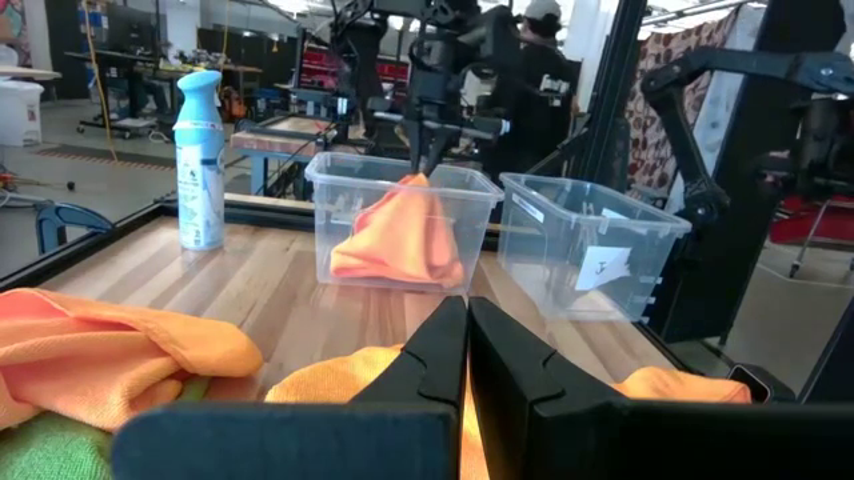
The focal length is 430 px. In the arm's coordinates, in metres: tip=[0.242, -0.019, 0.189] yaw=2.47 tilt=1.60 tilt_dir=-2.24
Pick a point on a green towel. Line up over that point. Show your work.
Green towel: at (55, 447)
Spot straight below the gripper: below the picture
Gap right in the picture ≈ -0.209 m
Gap up in the picture ≈ 0.101 m
Picture right, in the arm's axes = (cos(yaw), sin(yaw)) = (cos(2.47), sin(2.47)) = (-0.783, 0.622)
Picture up, in the arm's axes = (-sin(yaw), cos(yaw)) = (-0.622, -0.783)
Move = gap right · picture right + gap up · picture up = -0.209 · (-0.783, 0.622) + 0.101 · (-0.622, -0.783) = (0.101, -0.209) m
New position = tip + move = (0.242, -0.019) + (0.101, -0.209) = (0.343, -0.228) m
Distance to move = √(0.101² + (-0.209)²) = 0.232 m
Already lined up (within 0.02 m)? 0.232 ≥ 0.02, so no
